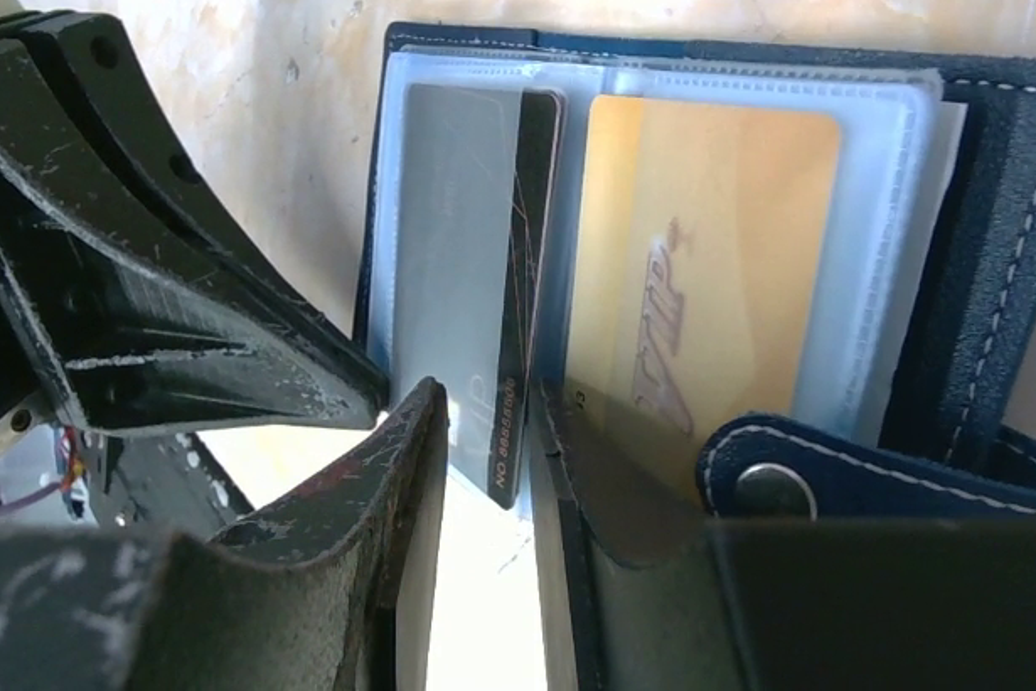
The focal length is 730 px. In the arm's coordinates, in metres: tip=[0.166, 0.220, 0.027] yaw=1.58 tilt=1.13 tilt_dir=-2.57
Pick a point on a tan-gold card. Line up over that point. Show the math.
Tan-gold card: at (710, 176)
Going straight down, the gripper lands at: (509, 389)
Gap right in the image ~ 0.050 m
Gap up in the image ~ 0.039 m
Image right, in the arm's axes = (cos(yaw), sin(yaw)) = (cos(1.58), sin(1.58)) = (-0.009, 1.000)
Image up, in the arm's axes = (-sin(yaw), cos(yaw)) = (-1.000, -0.009)
Move = gap right * image right + gap up * image up = 0.050 * (-0.009, 1.000) + 0.039 * (-1.000, -0.009) = (-0.039, 0.050) m
New position = tip + move = (0.166, 0.220) + (-0.039, 0.050) = (0.127, 0.270) m
Distance to move = sqrt((-0.039)**2 + 0.050**2) = 0.063 m
Lined up already (within 0.02 m)? 0.063 >= 0.02, so no
